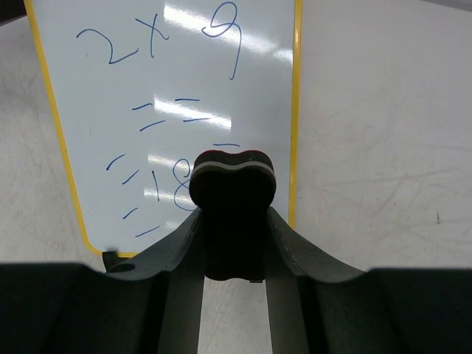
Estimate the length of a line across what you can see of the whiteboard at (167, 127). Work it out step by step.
Physical size: about 20.4 cm
Edges: (57, 127), (291, 127)
Size in pixels = 291 - 57 = 234 px
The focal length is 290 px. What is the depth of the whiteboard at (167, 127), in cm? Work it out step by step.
Distance = focal length * physical size / size in pixels = 290 * 20.4 / 234 = 25.3 cm
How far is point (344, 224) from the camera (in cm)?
31.1
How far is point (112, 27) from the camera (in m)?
0.222
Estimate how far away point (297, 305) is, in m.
0.068
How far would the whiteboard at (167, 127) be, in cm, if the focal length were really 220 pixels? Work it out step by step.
Distance = focal length * physical size / size in pixels = 220 * 20.4 / 234 = 19.2 cm
